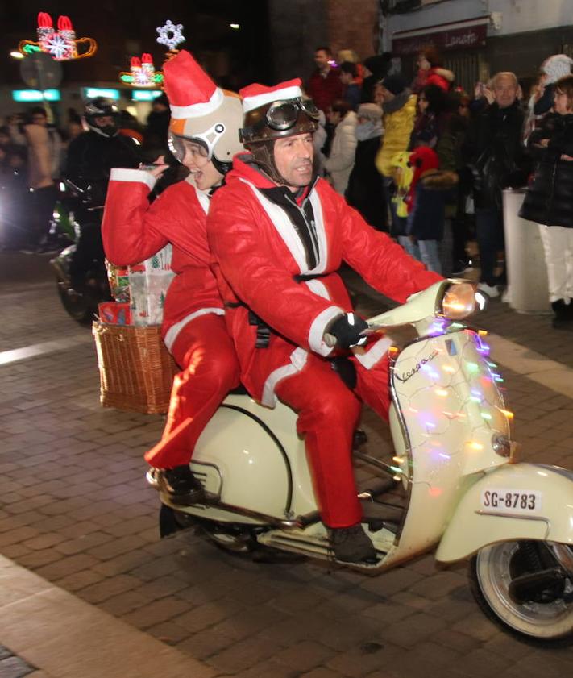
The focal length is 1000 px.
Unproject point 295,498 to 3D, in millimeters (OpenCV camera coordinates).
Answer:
(35, 639, 3998)

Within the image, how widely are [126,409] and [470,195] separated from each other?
5.31m

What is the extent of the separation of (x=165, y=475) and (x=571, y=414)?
2.83m

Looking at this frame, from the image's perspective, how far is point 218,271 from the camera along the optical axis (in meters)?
4.09

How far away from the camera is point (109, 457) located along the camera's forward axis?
19.1ft

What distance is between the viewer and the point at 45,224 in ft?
52.3

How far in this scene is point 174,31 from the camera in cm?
2795

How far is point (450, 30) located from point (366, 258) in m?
17.1

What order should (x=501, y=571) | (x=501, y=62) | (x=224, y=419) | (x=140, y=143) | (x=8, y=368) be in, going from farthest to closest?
(x=501, y=62), (x=140, y=143), (x=8, y=368), (x=224, y=419), (x=501, y=571)

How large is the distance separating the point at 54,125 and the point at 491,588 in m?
15.1

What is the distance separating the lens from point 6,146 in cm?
1673

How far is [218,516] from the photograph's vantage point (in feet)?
13.6

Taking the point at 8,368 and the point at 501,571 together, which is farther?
the point at 8,368

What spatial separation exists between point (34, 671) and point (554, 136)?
6.00 m

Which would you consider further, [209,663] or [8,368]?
[8,368]

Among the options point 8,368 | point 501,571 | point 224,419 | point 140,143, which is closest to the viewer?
point 501,571

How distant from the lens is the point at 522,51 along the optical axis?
1833 cm

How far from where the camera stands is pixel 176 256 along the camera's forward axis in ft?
15.7

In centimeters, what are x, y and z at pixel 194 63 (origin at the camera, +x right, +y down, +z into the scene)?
(-43, -130, 471)

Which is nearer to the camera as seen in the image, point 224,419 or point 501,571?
point 501,571

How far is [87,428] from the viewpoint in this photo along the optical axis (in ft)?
20.9

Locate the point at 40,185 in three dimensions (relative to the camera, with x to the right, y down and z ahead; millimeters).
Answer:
(-3965, -2483, 16109)

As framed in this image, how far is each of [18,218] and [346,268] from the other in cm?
689
